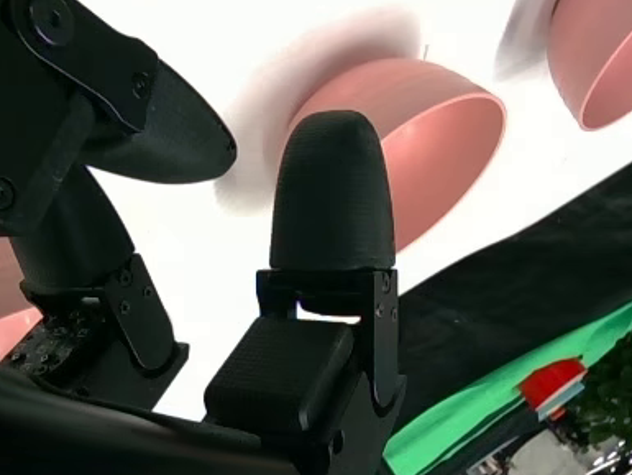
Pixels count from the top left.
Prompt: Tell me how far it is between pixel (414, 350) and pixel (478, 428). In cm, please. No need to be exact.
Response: 26 centimeters.

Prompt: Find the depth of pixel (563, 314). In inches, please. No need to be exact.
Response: 34 inches.

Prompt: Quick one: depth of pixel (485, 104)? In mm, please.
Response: 324 millimeters.

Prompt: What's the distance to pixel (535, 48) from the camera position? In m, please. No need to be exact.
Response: 0.42 meters.

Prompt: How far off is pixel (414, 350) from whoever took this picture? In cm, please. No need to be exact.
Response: 85 centimeters.

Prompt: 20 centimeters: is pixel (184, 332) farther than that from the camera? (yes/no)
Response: Yes.

